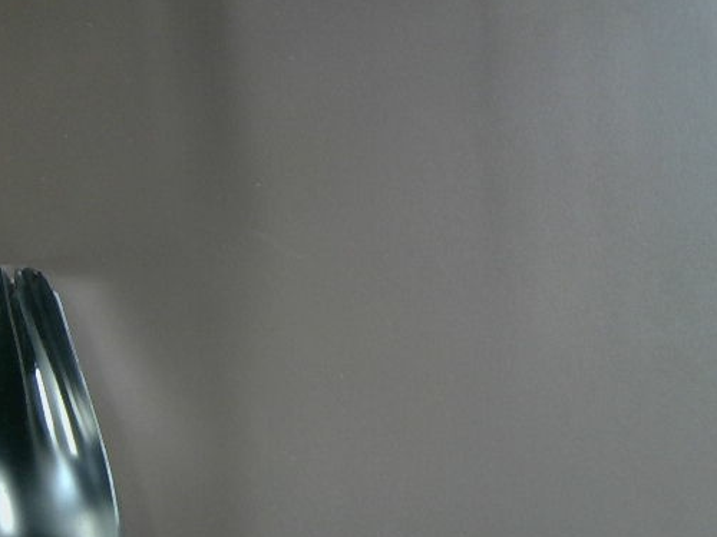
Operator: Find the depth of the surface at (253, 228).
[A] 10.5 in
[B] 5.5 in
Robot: A
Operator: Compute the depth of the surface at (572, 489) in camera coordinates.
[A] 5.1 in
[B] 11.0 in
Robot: B
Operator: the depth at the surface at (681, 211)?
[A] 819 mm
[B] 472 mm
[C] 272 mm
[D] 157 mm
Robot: C
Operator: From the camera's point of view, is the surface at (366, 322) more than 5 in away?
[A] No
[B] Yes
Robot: B
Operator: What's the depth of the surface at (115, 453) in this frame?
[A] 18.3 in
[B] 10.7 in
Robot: B
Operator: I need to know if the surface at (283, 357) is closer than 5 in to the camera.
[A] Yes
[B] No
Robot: B
